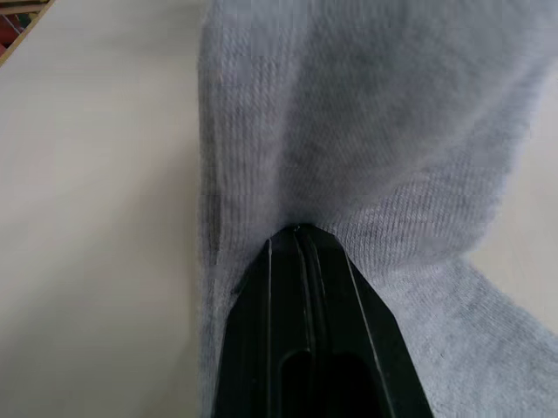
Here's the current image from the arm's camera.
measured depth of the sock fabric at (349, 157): 74 mm.
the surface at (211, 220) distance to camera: 80 mm.
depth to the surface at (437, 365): 85 mm.
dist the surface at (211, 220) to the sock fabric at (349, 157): 34 mm.
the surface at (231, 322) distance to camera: 65 mm.
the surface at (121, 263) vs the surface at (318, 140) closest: The surface at (318, 140).
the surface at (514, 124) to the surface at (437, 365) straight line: 61 mm.
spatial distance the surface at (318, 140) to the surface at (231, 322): 40 mm.
